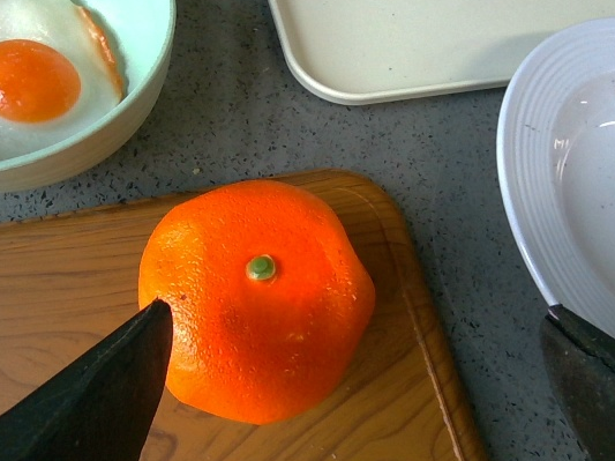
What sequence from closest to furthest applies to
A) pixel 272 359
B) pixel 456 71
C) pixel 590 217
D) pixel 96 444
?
pixel 96 444
pixel 272 359
pixel 590 217
pixel 456 71

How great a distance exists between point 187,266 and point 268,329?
0.089 ft

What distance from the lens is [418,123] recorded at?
0.760 feet

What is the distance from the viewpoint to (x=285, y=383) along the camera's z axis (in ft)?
0.391

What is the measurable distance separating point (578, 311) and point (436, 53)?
0.498 ft

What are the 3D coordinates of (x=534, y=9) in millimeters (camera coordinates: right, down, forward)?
(139, -135, 275)

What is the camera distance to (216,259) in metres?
0.122

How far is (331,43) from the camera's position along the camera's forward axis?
24.1 centimetres

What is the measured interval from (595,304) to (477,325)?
1.84 inches

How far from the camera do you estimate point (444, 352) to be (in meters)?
0.182

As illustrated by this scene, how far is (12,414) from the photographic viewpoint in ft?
0.222

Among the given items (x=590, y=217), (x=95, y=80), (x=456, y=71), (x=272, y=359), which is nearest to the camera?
(x=272, y=359)

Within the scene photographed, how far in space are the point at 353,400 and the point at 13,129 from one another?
16.2 centimetres

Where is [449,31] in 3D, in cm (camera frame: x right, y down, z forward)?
(8.1, -11.3, 25.7)

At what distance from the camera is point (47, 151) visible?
0.137 meters

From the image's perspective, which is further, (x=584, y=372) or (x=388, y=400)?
(x=388, y=400)

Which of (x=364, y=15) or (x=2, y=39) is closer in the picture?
(x=2, y=39)

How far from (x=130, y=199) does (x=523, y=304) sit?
0.178 metres

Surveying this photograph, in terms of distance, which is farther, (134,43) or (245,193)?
(134,43)

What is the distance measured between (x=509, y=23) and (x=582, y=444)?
0.252m

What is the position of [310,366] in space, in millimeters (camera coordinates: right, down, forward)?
(1, 35, 121)

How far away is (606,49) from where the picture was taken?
0.230 meters

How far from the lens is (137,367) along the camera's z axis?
8.5 cm
